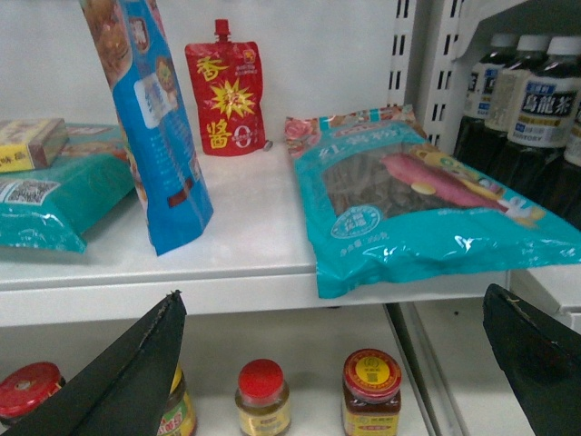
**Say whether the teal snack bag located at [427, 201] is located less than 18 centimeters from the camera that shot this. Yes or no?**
no

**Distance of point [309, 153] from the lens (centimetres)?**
47.5 centimeters

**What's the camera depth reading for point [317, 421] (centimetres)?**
49.7 centimeters

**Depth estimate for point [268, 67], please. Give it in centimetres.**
53.3 centimeters

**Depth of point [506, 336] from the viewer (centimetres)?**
9.1 centimeters

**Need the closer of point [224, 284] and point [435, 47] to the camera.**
point [224, 284]

